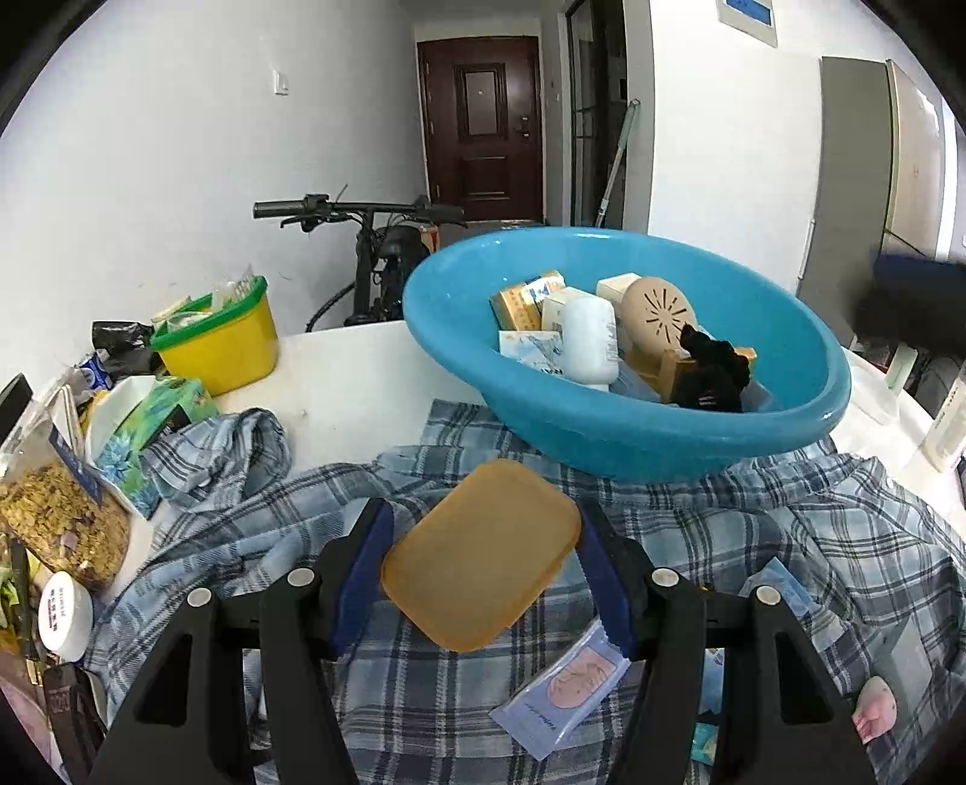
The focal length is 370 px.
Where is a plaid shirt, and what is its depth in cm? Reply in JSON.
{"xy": [404, 688], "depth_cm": 13.9}
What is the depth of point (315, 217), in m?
0.592
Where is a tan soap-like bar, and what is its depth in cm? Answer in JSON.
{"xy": [468, 570], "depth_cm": 9.8}
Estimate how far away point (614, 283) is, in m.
0.332
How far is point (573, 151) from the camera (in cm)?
242.2
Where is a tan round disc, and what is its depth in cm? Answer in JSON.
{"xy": [655, 309], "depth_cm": 28.6}
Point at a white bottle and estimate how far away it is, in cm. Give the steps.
Location: (588, 361)
Endpoints: (562, 343), (616, 343)
Apparent size = 616 - 562 = 54 px
Physical size ≈ 3.7 cm
Distance = focal length * physical size / apparent size = 370 * 3.7 / 54 = 25.4 cm
